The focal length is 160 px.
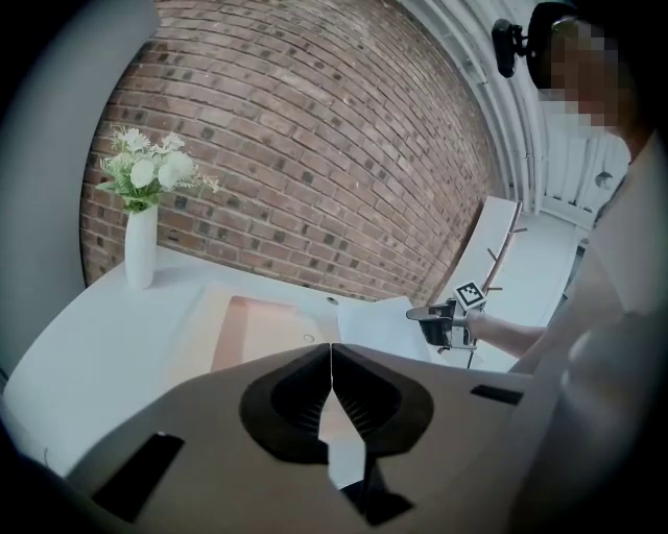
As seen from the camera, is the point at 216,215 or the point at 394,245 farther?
the point at 394,245

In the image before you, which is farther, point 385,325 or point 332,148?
point 332,148

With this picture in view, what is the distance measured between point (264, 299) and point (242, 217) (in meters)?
0.31

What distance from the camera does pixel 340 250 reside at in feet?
2.29

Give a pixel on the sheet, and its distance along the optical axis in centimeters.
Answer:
(381,318), 40.0 centimeters

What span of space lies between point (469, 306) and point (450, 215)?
94.0cm

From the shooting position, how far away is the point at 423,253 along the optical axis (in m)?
0.95

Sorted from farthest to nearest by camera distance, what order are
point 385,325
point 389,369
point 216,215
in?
point 216,215
point 385,325
point 389,369

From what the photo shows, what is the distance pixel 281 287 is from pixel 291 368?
0.55 metres

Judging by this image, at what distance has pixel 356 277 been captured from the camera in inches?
31.54

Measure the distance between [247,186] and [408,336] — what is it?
0.65m

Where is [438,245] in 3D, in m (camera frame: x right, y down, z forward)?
(0.767, -0.146, 0.987)

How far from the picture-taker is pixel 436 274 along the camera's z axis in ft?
3.71

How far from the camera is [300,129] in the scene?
435 mm

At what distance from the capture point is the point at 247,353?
27.7cm

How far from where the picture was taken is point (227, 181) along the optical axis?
0.42 m

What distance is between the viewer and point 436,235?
0.93 metres

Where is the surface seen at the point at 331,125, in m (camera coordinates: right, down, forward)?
(0.003, -0.513, 0.462)
